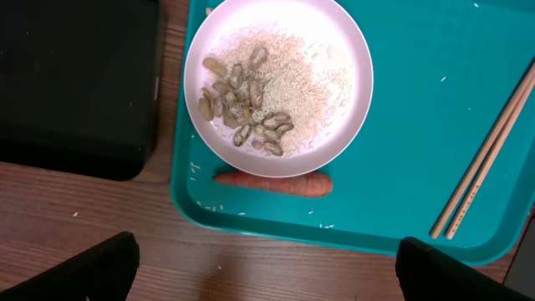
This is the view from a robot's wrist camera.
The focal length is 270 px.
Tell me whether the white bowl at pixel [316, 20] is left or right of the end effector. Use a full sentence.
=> In the photo, the white bowl is found to the right of the gripper.
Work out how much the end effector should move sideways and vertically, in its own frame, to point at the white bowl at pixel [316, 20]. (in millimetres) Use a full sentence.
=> The in-plane displacement from the gripper axis to the white bowl at pixel [316, 20] amounts to 48 mm to the right and 70 mm up.
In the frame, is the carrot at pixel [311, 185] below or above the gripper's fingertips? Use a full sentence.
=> In the frame, the carrot at pixel [311, 185] is above the gripper's fingertips.
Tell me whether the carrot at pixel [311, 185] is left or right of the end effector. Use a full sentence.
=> In the photo, the carrot is found to the right of the gripper.
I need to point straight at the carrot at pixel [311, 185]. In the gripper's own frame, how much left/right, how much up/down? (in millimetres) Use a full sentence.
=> To center the carrot at pixel [311, 185] on the tool axis, the gripper moves 46 mm to the right and 87 mm down.
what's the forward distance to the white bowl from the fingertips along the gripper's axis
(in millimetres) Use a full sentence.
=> For the fingertips to be even with the white bowl, the arm must advance 227 mm.
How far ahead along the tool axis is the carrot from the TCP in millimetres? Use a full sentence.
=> Moving straight along its axis, the tool tip reaches the level of the carrot after 173 mm.
